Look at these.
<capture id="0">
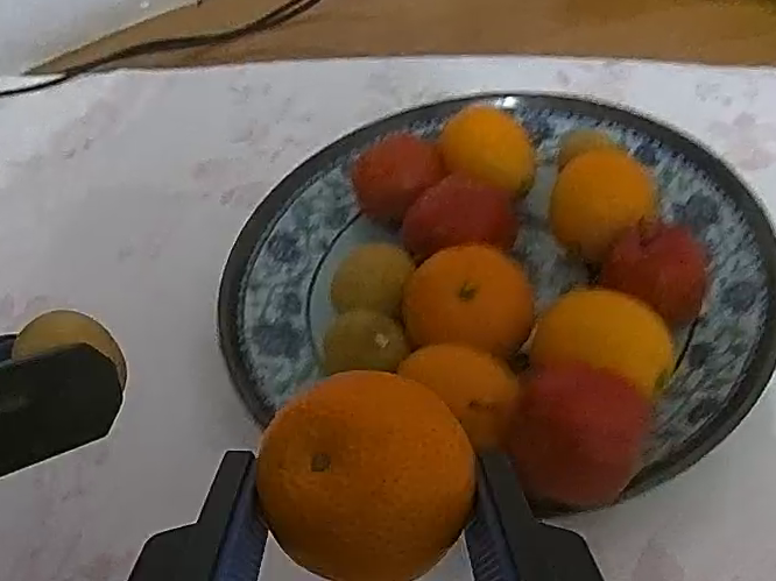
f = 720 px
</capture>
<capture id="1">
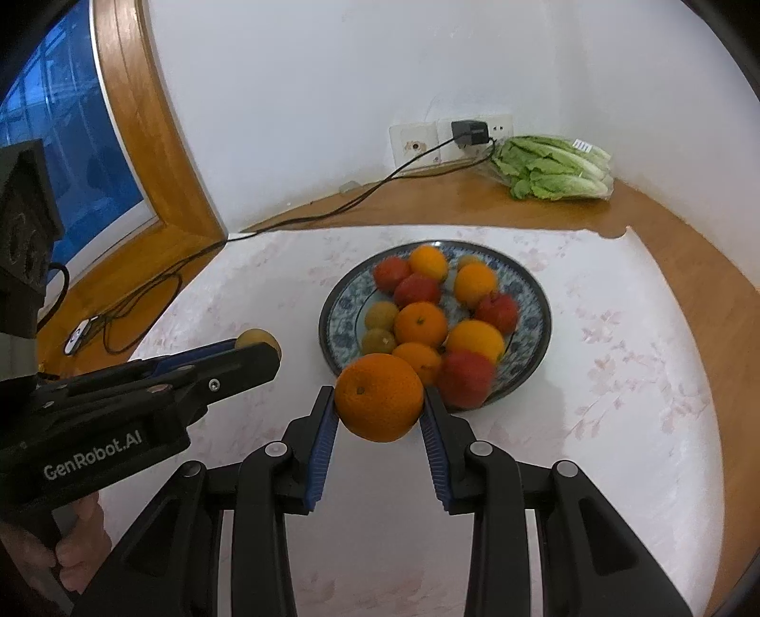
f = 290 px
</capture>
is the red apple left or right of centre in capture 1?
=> Right.
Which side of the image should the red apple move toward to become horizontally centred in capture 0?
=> Left.
